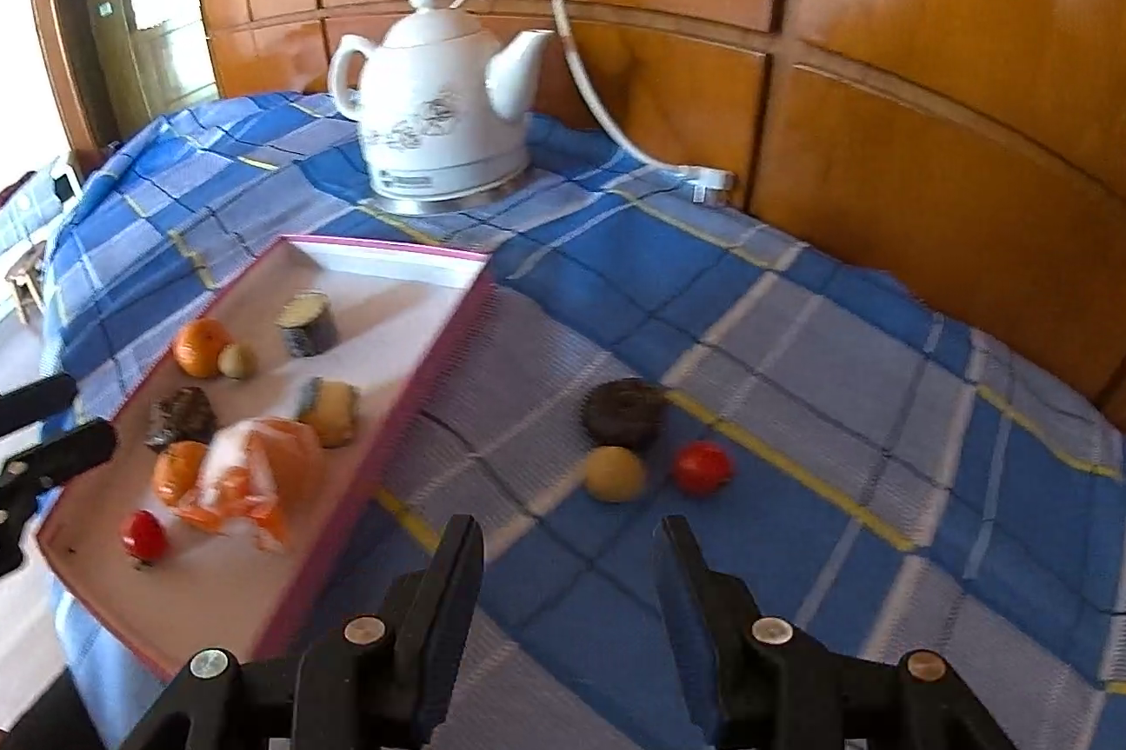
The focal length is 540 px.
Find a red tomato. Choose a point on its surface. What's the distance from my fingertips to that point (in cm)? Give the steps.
Where the fingertips would meet: pixel (572, 533), depth ≈ 12.9 cm
Red tomato: pixel (701, 471), depth ≈ 24.8 cm
Ahead = object depth - fingertip depth = 24.8 - 12.9 = 11.9 cm
Right of the fingertips ≈ 6.3 cm
Down from the fingertips ≈ 0.4 cm
Straight-line distance = sqrt(ahead^2 + right^2 + down^2) = sqrt(11.9^2 + 6.3^2 + 0.4^2) = 13.5 cm
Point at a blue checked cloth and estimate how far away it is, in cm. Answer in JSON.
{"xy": [923, 491], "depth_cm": 25.1}
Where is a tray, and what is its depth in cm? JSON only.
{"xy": [406, 307], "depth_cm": 34.6}
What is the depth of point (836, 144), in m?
0.36
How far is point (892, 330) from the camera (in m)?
0.34
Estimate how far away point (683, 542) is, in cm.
10.4
